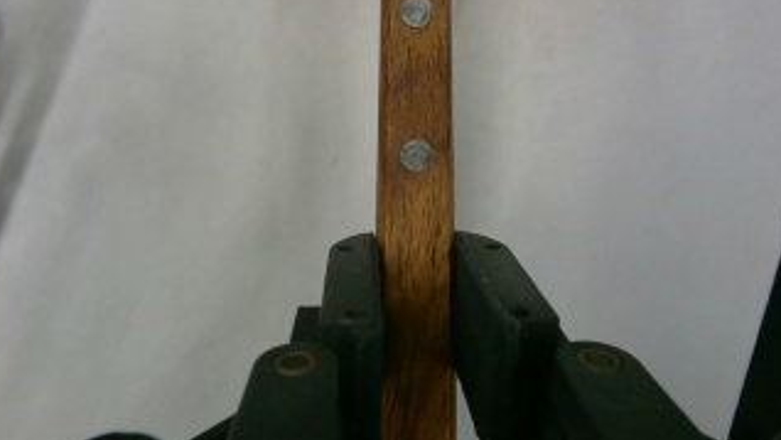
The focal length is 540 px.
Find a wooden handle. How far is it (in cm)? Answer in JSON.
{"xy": [416, 192], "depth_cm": 8.6}
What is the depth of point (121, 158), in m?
0.154
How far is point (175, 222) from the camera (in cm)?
15.2
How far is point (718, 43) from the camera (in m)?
0.153
